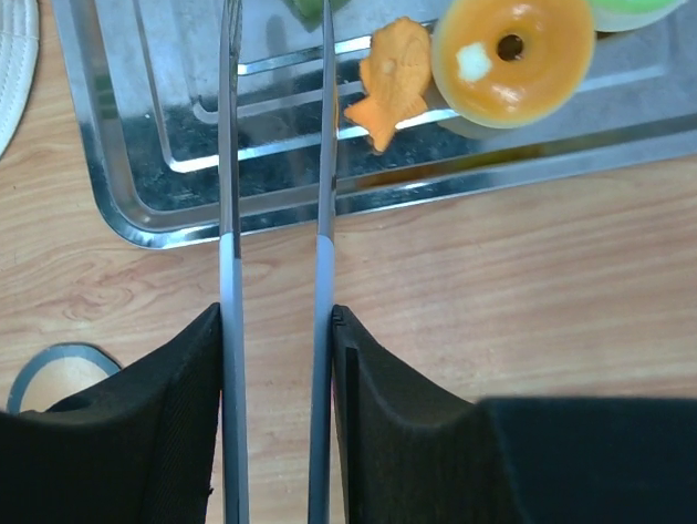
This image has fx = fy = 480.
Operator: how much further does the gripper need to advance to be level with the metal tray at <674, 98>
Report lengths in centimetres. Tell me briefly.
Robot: 12.9 cm in the pointing direction.
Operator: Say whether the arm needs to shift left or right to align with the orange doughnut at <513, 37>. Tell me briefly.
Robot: Hmm, right.
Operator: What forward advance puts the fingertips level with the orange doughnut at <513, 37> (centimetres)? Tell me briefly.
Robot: About 13.3 cm.
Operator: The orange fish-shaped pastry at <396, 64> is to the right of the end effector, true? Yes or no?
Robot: Yes.
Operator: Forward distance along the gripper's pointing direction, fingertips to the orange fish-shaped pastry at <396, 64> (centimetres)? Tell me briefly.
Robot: Around 13.8 cm forward.
